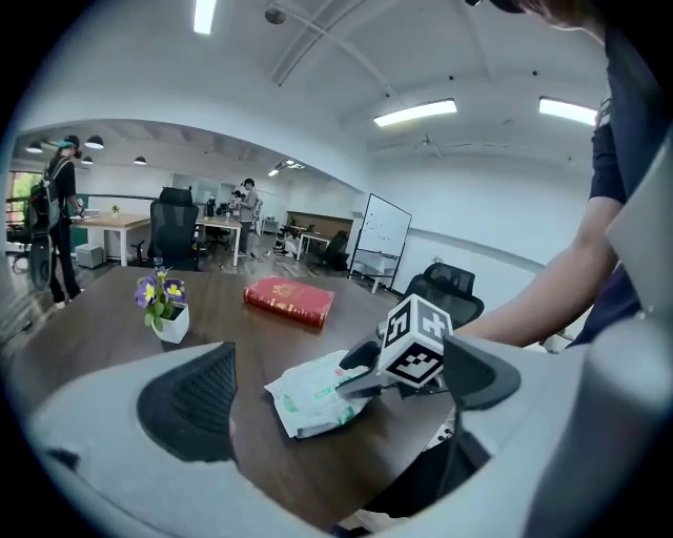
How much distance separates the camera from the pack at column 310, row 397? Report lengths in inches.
8.4 in, roughly.
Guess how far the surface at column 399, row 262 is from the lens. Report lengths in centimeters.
330.5 cm, roughly.
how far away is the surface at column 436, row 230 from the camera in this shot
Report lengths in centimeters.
Around 270.8 cm.
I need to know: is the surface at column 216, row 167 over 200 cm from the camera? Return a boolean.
True
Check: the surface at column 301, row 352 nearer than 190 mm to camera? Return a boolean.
False
